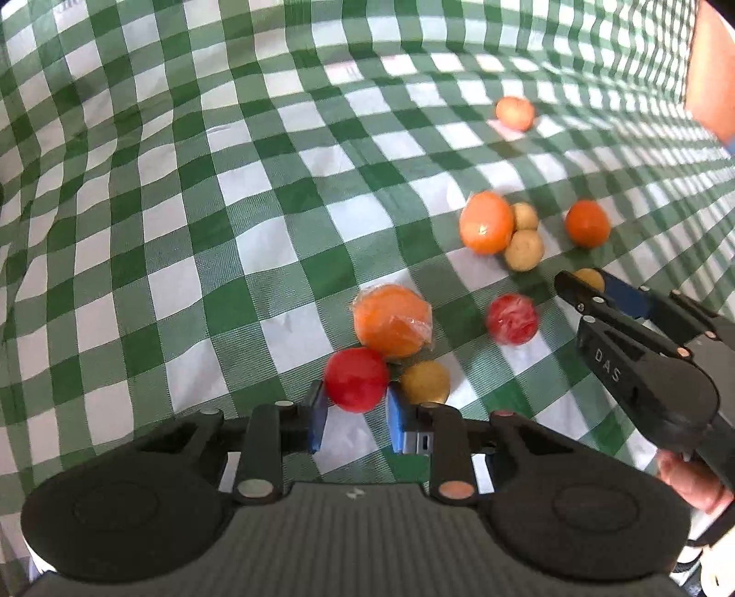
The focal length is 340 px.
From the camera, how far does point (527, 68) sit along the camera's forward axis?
332 millimetres

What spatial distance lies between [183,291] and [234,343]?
0.047 meters

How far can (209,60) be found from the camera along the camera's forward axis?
0.789 ft

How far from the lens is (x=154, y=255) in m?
0.189

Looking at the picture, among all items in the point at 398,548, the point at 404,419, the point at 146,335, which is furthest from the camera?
the point at 146,335

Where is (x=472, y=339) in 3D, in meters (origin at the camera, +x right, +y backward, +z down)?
(0.066, -0.187, 0.019)

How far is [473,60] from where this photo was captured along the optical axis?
315 millimetres

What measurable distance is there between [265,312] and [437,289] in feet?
0.323

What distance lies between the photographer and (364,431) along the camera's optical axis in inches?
6.43

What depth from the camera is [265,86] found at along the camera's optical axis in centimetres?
25.6

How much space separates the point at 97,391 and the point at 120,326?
0.042 metres

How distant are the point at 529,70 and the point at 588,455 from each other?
0.470 metres

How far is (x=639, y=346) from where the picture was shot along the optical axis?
10.9 cm

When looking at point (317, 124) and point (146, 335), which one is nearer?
point (146, 335)

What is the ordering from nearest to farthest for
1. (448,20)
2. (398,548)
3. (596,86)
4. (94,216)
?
(398,548) → (94,216) → (448,20) → (596,86)

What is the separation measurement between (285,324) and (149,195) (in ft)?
0.480

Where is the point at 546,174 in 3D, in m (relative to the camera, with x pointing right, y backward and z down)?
(0.163, -0.247, -0.114)

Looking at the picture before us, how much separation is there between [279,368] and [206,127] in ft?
0.674

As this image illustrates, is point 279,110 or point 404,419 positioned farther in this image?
point 279,110

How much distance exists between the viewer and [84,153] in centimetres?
22.2

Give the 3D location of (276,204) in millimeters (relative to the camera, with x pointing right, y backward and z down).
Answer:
(-51, -208, -65)

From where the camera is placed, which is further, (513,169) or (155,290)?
(513,169)

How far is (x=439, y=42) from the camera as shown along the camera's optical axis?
310 mm
